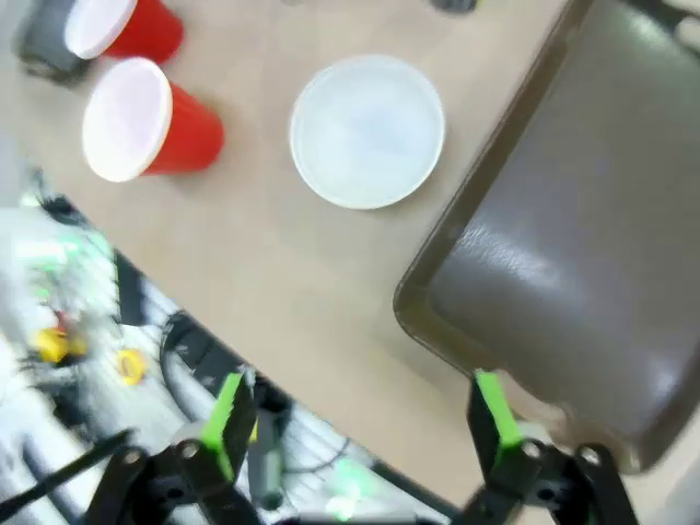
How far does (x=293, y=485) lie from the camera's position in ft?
1.781

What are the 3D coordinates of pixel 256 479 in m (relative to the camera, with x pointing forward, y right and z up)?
(0.507, -0.136, -0.302)

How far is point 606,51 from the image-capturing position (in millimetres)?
252

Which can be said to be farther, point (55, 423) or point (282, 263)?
point (55, 423)

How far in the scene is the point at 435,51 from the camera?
0.296 metres

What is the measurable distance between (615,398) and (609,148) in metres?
0.211

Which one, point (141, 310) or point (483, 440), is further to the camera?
point (141, 310)

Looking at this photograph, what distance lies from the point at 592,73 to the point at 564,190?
0.109 meters

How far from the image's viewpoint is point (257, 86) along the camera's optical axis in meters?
0.343

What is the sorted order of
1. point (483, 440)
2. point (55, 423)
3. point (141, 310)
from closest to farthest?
point (483, 440) → point (141, 310) → point (55, 423)

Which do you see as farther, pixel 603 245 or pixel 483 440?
pixel 603 245

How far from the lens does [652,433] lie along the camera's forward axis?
0.261 metres

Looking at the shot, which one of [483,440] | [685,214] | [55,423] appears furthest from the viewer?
[55,423]

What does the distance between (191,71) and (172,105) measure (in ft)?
0.463

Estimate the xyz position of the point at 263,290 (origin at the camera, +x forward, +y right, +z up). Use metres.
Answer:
(0.360, -0.081, -0.018)

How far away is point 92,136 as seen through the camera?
27.9 centimetres

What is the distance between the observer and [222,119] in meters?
0.357

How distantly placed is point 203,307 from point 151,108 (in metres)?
0.203

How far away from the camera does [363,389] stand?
341 mm

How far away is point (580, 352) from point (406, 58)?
0.941 ft

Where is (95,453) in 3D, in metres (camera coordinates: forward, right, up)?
(0.449, -0.372, -0.267)

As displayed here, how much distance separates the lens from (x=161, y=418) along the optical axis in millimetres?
607

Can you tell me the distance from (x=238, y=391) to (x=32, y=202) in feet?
2.565
